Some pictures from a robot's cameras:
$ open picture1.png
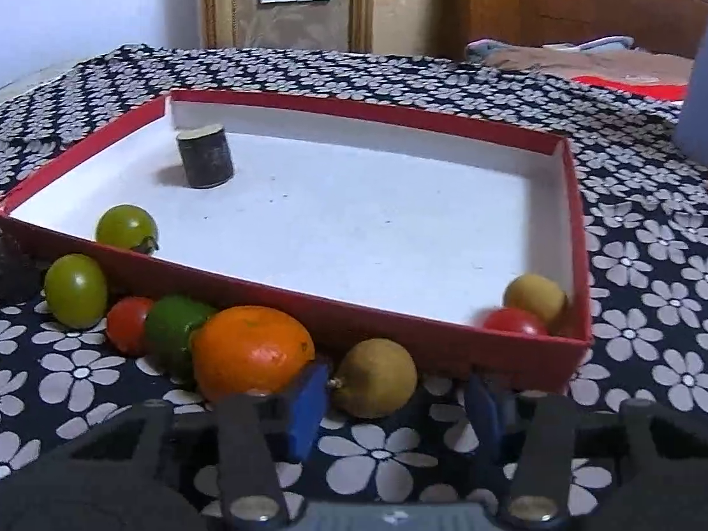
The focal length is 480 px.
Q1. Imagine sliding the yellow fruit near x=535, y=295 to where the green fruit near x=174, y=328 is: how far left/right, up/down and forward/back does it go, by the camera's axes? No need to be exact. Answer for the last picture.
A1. left by 141 millimeters, down by 11 millimeters, back by 24 millimeters

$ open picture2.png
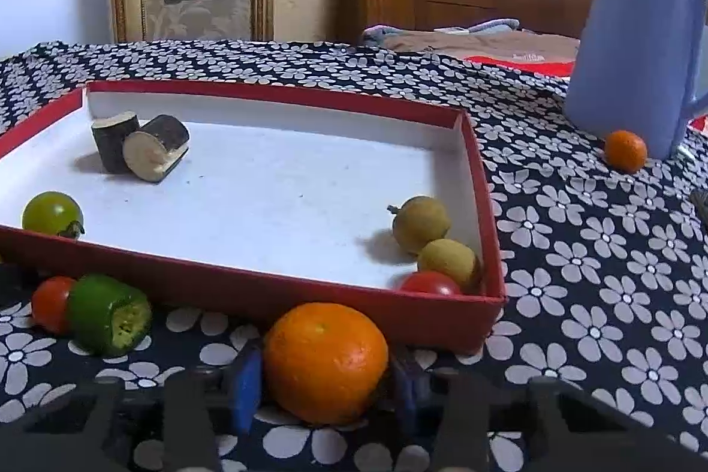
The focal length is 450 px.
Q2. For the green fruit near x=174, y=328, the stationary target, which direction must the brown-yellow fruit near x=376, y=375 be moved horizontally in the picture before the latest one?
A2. left

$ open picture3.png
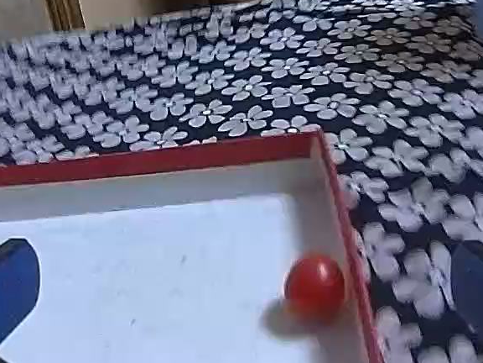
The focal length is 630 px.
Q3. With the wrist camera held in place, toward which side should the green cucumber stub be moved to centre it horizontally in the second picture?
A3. right

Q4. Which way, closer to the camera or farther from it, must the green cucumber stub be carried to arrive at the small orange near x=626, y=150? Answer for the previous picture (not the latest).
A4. farther

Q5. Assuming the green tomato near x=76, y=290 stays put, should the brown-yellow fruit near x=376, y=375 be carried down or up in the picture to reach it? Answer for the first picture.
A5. up

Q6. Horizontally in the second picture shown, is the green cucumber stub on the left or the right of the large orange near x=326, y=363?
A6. left

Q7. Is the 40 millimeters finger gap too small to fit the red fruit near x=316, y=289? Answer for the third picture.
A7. no

